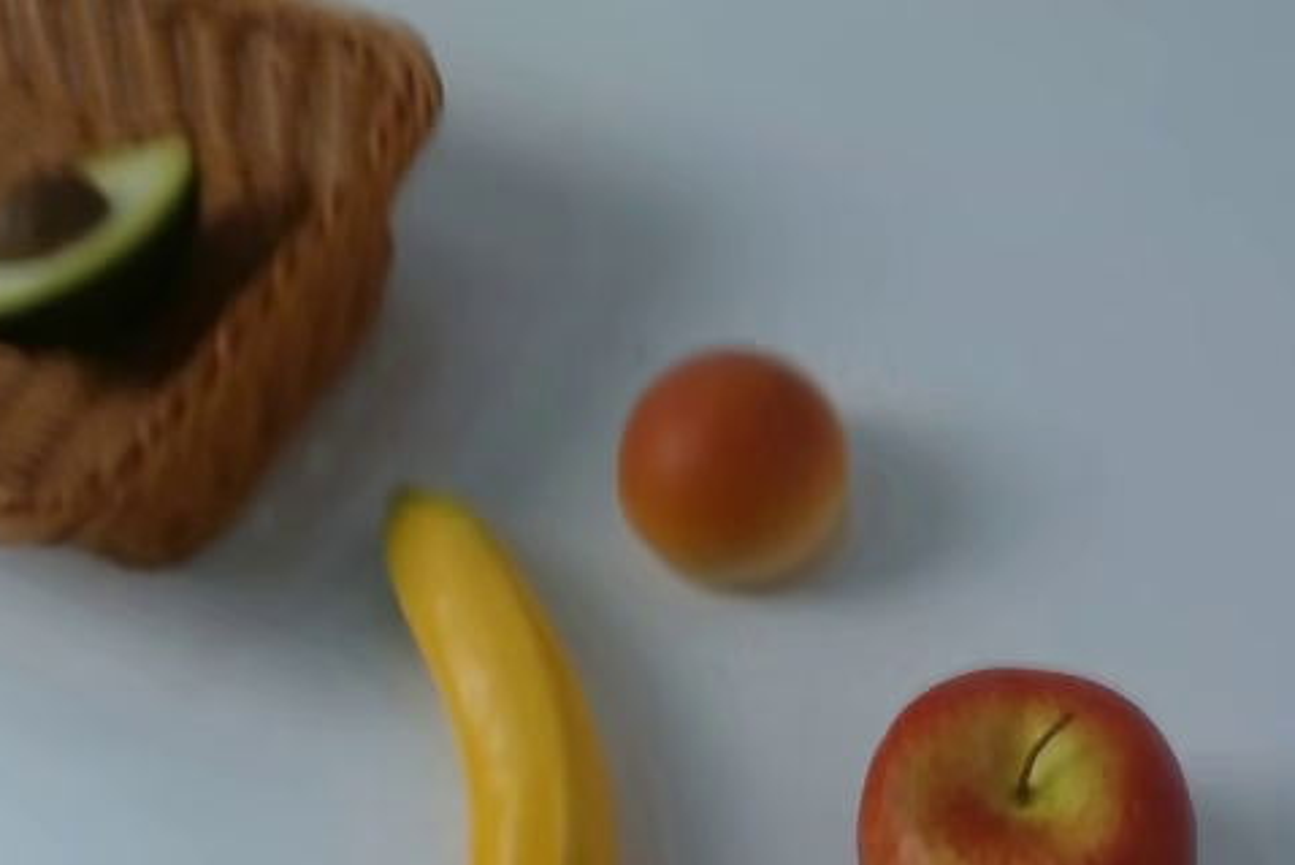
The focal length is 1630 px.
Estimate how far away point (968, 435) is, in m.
0.490
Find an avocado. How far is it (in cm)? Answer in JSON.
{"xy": [71, 234], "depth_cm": 47.5}
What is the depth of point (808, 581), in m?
0.470
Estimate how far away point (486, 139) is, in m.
0.568
